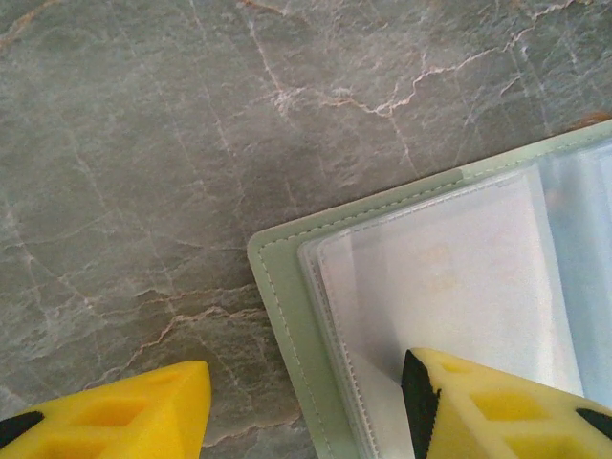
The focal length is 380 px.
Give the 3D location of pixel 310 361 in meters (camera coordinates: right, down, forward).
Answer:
(0.002, 0.036, 0.103)

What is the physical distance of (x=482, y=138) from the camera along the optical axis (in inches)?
3.88

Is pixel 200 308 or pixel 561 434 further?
pixel 200 308

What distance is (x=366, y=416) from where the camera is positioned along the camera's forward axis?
0.106 meters

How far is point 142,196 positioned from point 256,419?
68 mm

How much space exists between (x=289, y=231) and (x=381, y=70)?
47mm

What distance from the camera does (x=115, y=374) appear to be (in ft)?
0.323

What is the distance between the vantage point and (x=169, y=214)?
9.4 centimetres

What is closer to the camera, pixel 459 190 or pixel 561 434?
pixel 561 434

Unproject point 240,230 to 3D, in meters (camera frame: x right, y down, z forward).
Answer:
(-0.016, 0.000, 0.096)

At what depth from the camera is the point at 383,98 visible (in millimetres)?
95

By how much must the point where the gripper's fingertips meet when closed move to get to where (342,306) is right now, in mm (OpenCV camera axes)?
(10, -15, 6)

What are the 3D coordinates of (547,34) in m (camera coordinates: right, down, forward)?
(0.064, -0.051, 0.096)

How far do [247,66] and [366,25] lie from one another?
31mm

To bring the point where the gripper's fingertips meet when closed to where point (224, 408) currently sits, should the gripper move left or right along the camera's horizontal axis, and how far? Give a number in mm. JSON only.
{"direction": "left", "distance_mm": 22}

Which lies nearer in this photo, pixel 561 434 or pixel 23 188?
pixel 561 434

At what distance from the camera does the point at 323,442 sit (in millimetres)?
107

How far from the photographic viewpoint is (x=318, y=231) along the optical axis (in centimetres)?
9.8

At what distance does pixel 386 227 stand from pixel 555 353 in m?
0.063

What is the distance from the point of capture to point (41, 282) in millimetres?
93

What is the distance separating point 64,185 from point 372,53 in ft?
0.268

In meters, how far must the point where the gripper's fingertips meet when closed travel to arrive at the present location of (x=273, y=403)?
0.019

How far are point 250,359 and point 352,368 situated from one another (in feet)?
0.092

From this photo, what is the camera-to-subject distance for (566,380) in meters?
0.109

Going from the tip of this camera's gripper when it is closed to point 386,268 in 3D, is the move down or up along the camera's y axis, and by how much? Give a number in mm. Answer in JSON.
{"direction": "up", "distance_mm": 25}
